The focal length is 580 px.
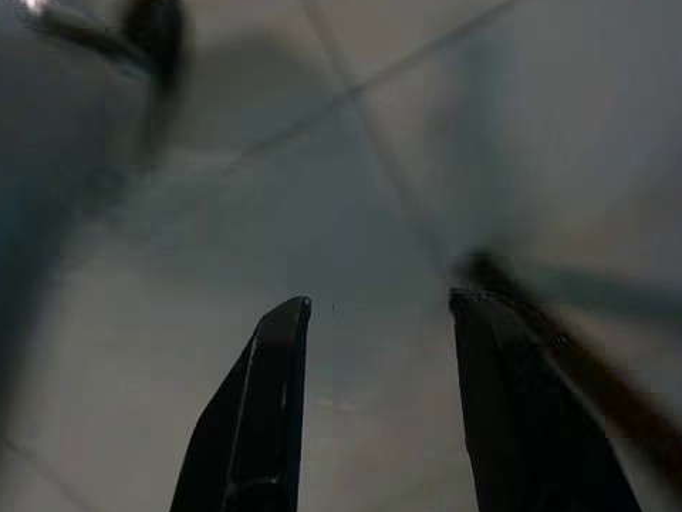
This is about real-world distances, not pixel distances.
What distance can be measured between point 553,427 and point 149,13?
0.599 meters

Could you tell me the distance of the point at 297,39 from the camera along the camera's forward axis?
0.596m

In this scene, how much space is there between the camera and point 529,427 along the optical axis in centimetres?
7.7

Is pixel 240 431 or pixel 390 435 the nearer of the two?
pixel 240 431

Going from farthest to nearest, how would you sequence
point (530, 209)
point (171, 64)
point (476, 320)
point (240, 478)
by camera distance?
point (530, 209), point (171, 64), point (476, 320), point (240, 478)

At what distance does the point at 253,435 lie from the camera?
76 millimetres

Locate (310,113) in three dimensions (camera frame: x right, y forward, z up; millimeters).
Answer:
(-34, 626, 159)

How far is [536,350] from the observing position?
9.1cm

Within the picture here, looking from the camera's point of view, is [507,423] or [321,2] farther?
[321,2]

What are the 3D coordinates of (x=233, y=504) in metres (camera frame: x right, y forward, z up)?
(-0.013, 0.069, -0.029)

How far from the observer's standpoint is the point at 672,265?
0.844m

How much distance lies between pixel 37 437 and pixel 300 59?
59.2 cm

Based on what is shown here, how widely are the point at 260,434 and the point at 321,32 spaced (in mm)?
584

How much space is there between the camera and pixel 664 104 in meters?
0.807

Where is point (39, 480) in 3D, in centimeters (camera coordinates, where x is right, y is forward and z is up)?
(-41.1, 78.2, -30.3)

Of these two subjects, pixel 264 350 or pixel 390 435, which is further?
pixel 390 435

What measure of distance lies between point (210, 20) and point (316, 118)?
15.0 centimetres

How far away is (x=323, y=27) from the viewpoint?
23.46 inches

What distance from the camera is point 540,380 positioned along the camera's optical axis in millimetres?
83

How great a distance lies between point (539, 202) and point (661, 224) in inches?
7.76

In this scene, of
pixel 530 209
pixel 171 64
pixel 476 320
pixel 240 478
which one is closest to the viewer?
pixel 240 478

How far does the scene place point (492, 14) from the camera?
0.636 m
